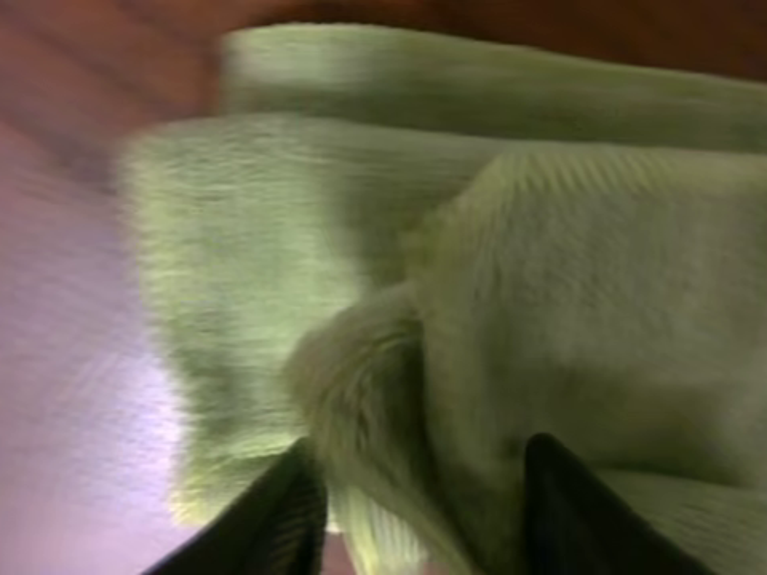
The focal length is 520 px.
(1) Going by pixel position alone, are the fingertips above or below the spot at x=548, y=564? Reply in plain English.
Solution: In the frame, the fingertips are above the spot at x=548, y=564.
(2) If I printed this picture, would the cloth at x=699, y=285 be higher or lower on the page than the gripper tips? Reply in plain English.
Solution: The cloth at x=699, y=285 is higher in the picture.
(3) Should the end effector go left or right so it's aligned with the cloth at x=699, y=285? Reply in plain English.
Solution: Easy: right.
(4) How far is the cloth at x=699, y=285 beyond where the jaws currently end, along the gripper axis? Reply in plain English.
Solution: Roughly 2.9cm ahead of the tips.
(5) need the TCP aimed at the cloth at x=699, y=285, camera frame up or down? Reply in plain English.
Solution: Looks like up.
